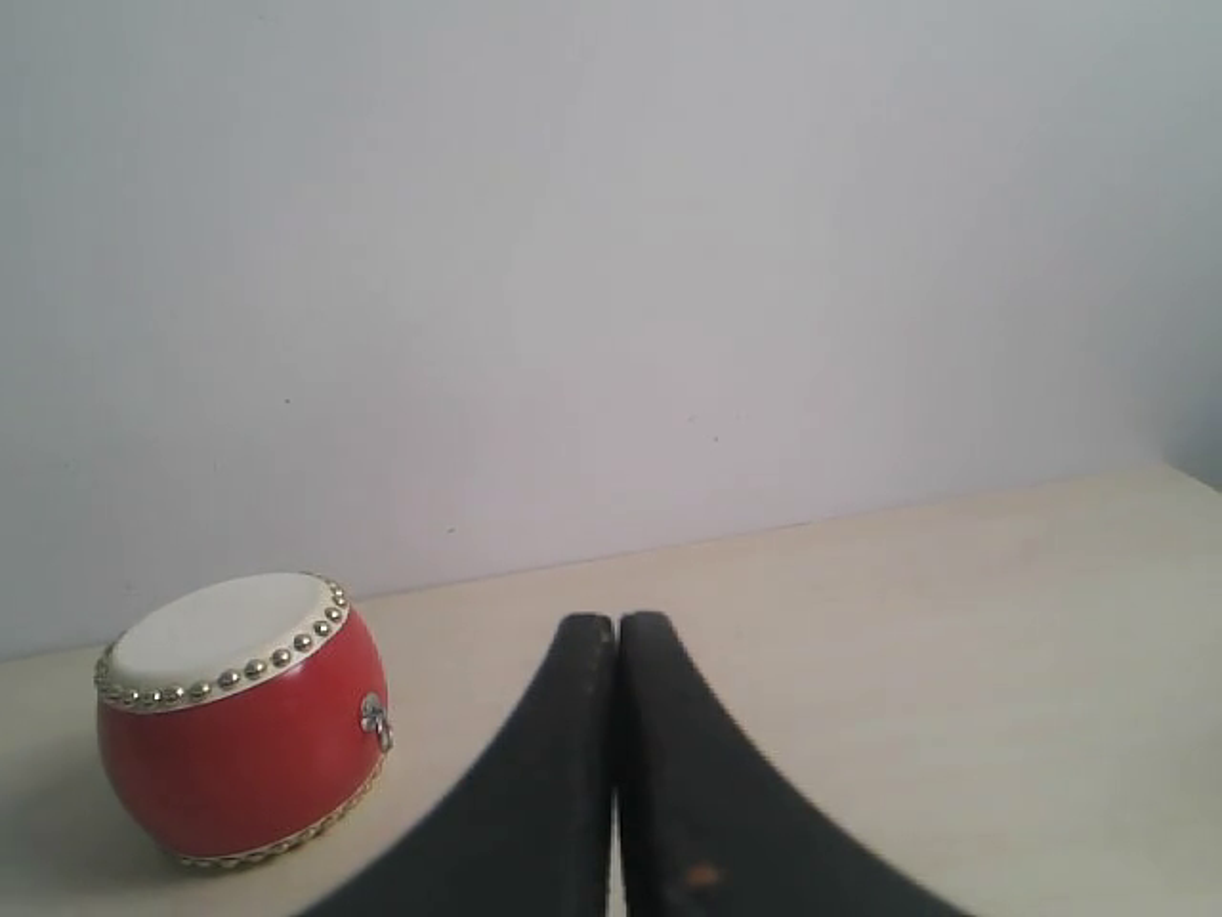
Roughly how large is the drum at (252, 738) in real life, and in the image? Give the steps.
Actual size ≈ 13.9 cm
Opposite edges: (194, 592), (295, 844)
Size in the image = √((295 - 194)² + (844 - 592)²) = 271 px
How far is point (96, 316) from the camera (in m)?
0.601
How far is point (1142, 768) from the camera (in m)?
0.418
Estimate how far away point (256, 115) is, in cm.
55.7
